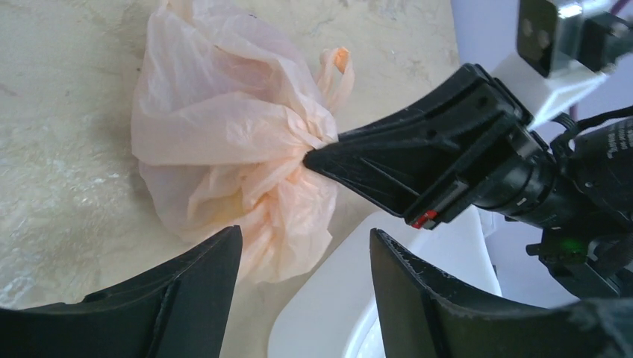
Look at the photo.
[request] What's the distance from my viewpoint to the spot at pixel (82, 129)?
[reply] Somewhere near 27 cm.
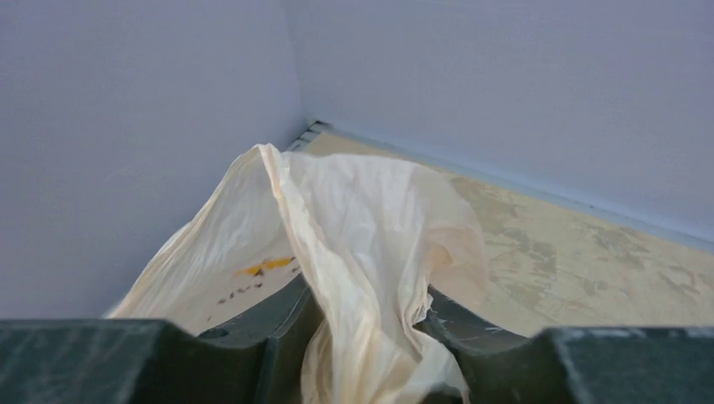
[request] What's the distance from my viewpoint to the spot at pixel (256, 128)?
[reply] Somewhere near 64 cm.
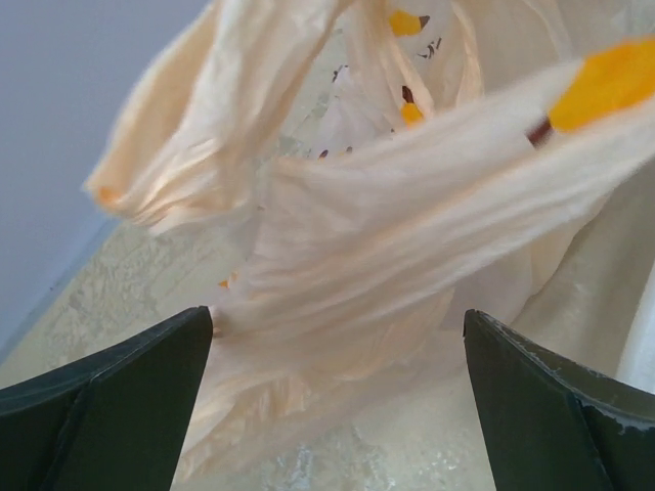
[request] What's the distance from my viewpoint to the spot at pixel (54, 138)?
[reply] Somewhere near 45 cm.
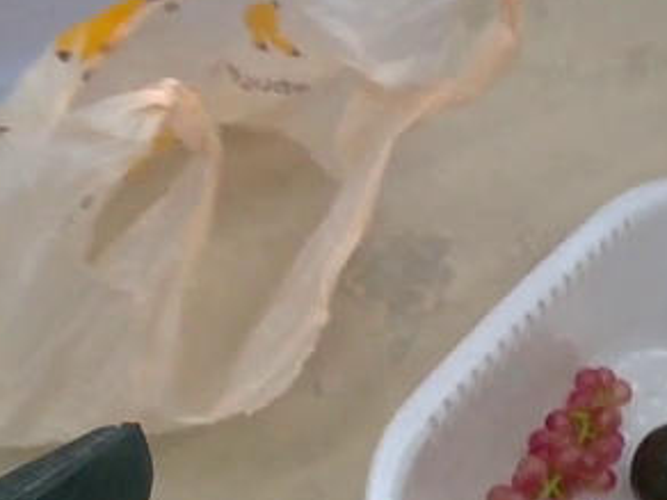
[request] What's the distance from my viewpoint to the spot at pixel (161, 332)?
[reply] Somewhere near 47 cm.
